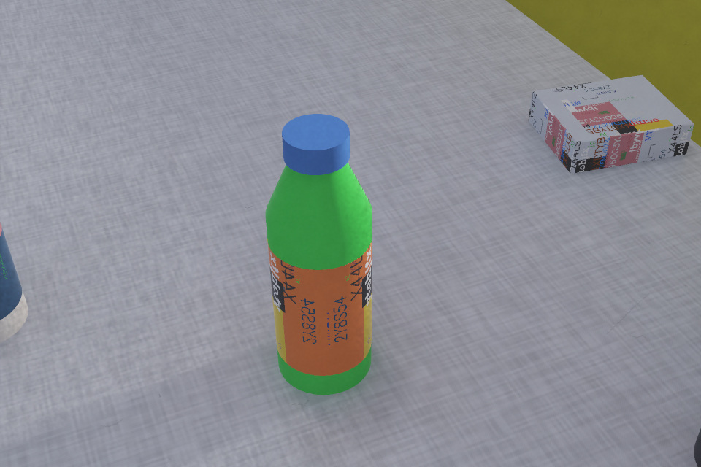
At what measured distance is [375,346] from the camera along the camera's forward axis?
493 mm

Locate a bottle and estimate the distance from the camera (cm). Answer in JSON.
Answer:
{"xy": [320, 259], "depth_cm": 40.7}

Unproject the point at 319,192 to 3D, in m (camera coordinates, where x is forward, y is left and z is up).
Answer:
(0.395, 0.014, 0.018)

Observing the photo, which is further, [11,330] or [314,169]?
[11,330]

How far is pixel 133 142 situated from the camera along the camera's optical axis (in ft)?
2.149

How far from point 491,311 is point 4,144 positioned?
15.00 inches

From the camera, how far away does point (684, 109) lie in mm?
1000

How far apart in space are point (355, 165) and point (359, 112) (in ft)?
0.236

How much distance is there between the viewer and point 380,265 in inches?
21.49

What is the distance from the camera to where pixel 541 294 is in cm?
52.4

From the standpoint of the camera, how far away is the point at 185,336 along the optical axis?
0.500 meters

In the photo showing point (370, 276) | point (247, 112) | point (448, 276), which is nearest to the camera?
point (370, 276)

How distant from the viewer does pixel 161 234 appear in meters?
0.571

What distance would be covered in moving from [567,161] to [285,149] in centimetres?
29.0

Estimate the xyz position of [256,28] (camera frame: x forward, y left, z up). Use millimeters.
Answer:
(799, 84, 185)

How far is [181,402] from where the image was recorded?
0.463 meters

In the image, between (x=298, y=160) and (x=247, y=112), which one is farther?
(x=247, y=112)

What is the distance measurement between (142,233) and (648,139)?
0.349 metres
